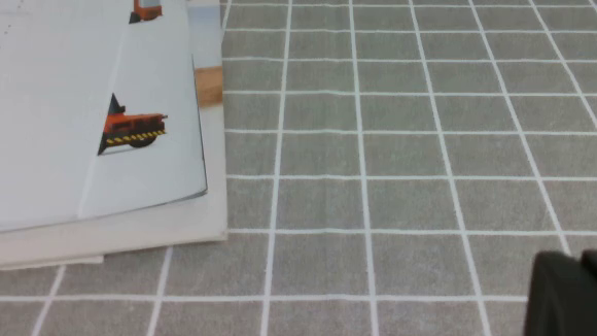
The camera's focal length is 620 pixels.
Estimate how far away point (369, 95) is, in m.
0.412
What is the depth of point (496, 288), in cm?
30.0
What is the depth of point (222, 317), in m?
0.281
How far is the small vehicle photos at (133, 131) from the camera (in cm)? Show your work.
Real size ≈ 3.2 cm
Edge pixels: (105, 124), (155, 137)
Apparent size = √((155 − 105)² + (137 − 124)²) = 52 px
Depth = focal length × real size ÷ apparent size = 620 × 3.2 ÷ 52 = 38.2 cm
